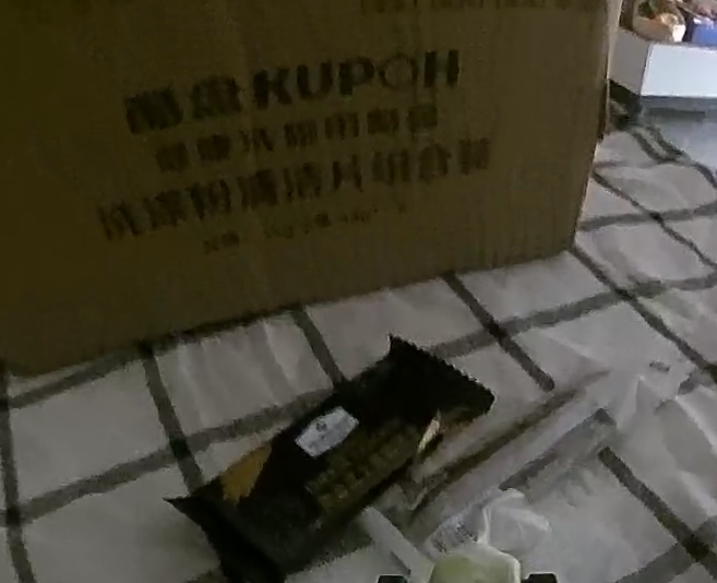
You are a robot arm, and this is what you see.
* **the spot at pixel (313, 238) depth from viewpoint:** 9.2 in.
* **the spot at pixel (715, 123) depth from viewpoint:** 91.5 in.
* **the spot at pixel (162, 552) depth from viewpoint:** 6.6 in.
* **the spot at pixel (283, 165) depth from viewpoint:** 8.3 in.
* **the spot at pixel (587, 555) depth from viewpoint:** 6.3 in.
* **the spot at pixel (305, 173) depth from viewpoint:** 8.5 in.
